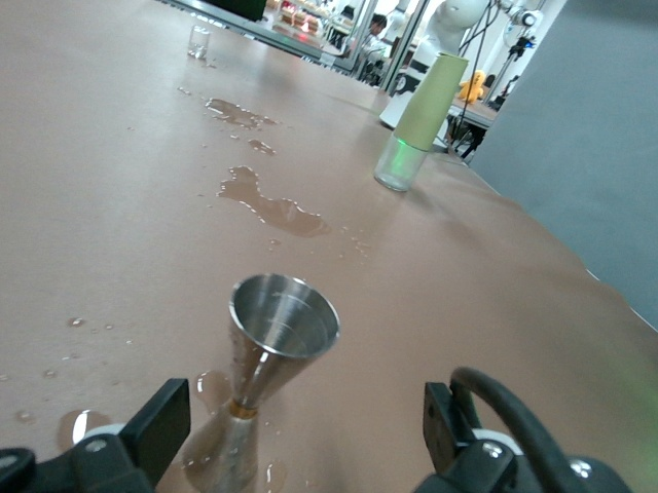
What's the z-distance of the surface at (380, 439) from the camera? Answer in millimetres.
277
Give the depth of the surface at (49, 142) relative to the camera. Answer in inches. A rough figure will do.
17
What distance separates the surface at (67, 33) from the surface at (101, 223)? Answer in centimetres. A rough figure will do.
62
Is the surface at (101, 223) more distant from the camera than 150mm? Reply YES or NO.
YES
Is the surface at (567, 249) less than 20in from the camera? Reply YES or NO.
NO
